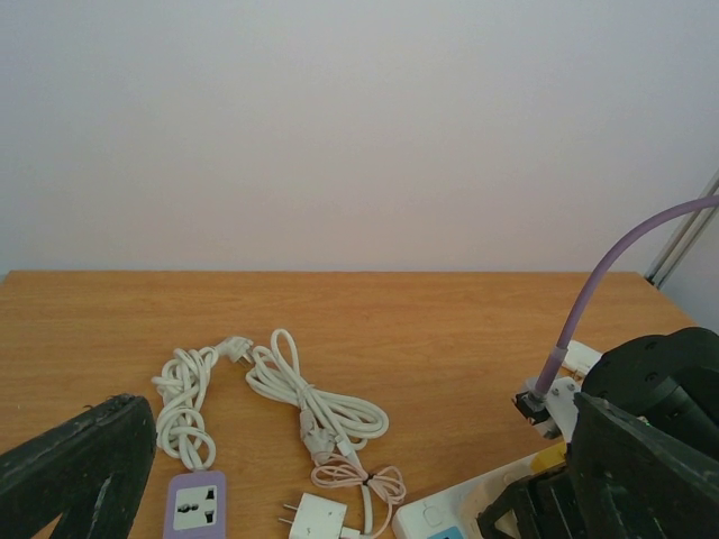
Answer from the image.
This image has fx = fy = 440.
**Question:** From where this photo was taken, how far away is the surface at x=470, y=236?
**Answer:** approx. 29 inches

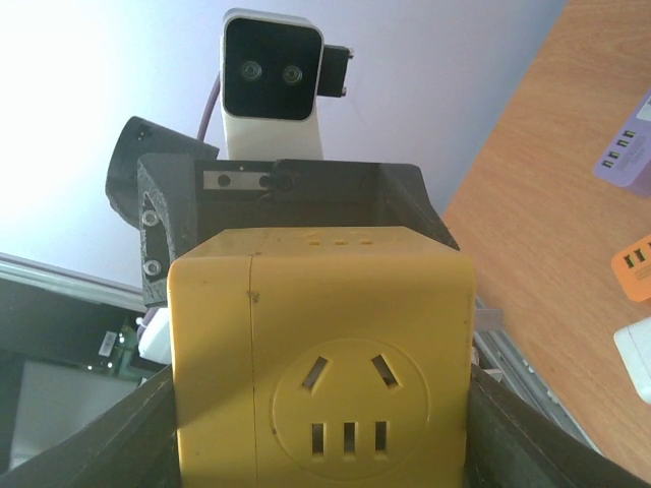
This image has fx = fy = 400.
**Question:** From where this photo was taken, how far away is the surface at x=109, y=145?
**Answer:** approx. 25 inches

